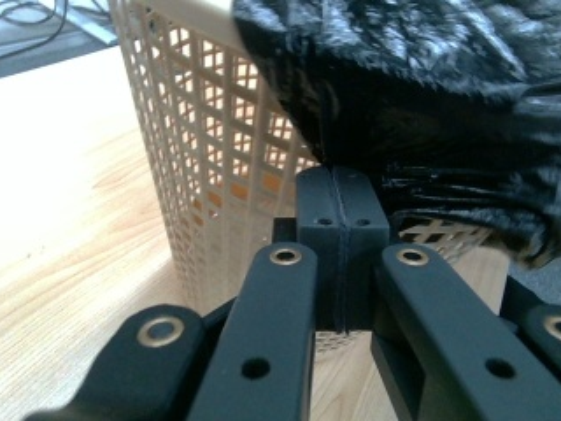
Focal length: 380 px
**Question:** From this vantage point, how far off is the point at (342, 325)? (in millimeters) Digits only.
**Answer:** 93

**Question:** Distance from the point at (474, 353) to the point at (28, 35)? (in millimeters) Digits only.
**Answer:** 2136

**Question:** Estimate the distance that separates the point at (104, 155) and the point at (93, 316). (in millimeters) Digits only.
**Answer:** 184

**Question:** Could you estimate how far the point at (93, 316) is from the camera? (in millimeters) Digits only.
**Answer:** 290

